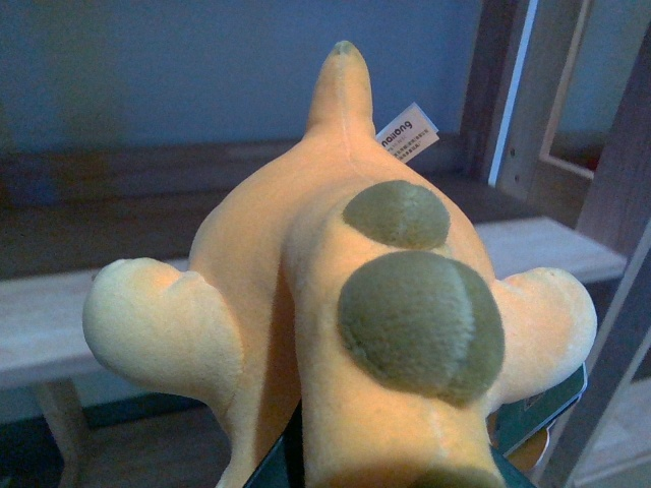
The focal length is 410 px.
the plush toy at column 346, row 305 vs the point at column 134, row 356 nearer: plush toy at column 346, row 305
the point at column 160, row 315 vs the point at column 75, row 358 nearer: point at column 160, row 315
the point at column 148, row 359 vs the point at column 21, row 303 nearer: point at column 148, row 359
the point at column 250, row 279 vs the point at column 563, row 225 nearer: point at column 250, row 279
